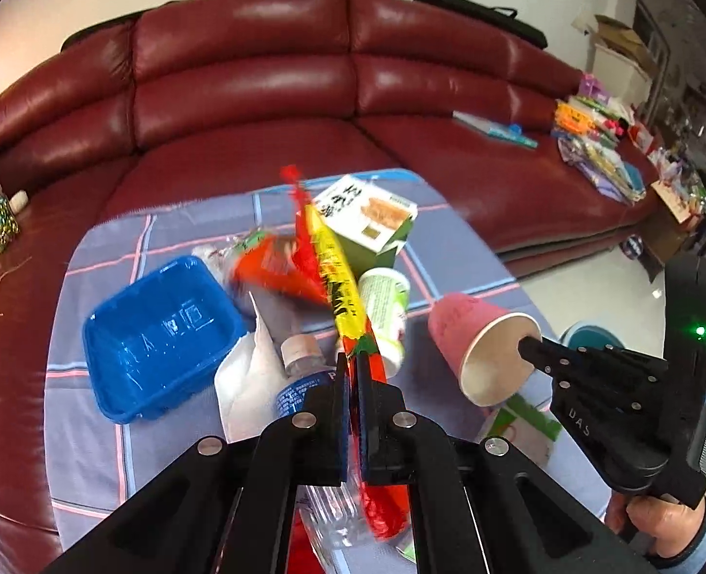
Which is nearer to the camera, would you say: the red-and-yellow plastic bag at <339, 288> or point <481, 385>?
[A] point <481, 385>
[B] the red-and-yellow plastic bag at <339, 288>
B
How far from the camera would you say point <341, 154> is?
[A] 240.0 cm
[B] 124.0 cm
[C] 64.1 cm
C
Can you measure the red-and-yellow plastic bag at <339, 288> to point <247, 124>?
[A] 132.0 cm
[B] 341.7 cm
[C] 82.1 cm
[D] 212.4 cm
C
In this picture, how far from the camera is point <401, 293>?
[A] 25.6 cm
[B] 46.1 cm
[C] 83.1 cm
A
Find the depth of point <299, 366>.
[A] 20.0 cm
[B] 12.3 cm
A
